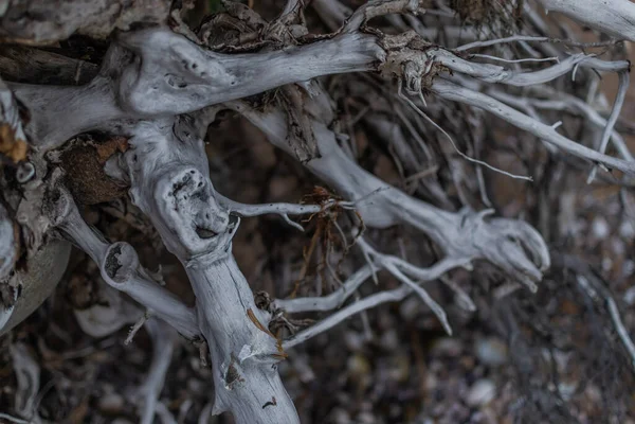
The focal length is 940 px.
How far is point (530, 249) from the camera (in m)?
0.909
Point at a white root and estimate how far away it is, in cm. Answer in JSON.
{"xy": [413, 210], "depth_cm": 87.6}
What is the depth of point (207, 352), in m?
0.763
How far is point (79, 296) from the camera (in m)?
0.927
